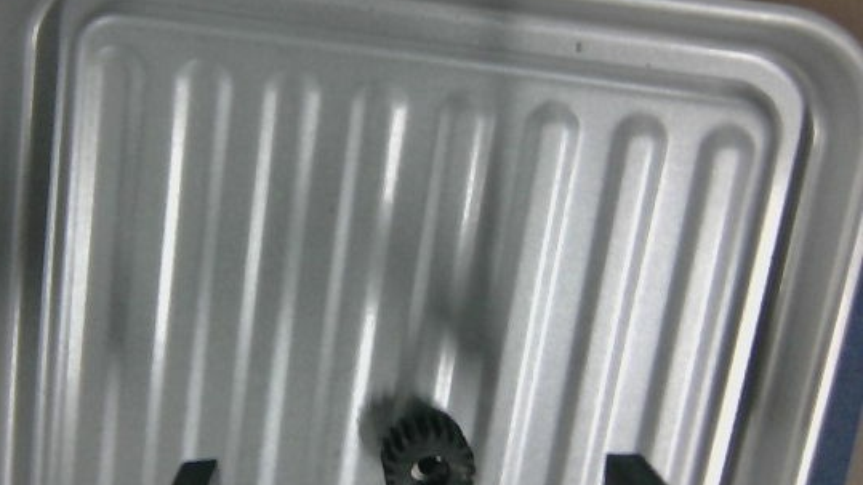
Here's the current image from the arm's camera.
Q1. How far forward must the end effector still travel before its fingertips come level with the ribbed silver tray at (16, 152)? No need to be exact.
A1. Approximately 18 mm

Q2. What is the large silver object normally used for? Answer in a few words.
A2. Holding or carrying things

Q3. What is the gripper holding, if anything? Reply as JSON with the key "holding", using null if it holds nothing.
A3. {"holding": null}

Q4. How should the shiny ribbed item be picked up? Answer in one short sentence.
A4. Grip it firmly by its raised rim and keep it level.

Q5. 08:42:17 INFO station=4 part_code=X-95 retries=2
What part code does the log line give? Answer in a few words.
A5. X-95

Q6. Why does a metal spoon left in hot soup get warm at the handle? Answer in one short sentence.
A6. Heat travels along the metal by conduction.

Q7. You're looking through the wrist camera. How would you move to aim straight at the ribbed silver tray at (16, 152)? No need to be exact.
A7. 89 mm left / 71 mm up

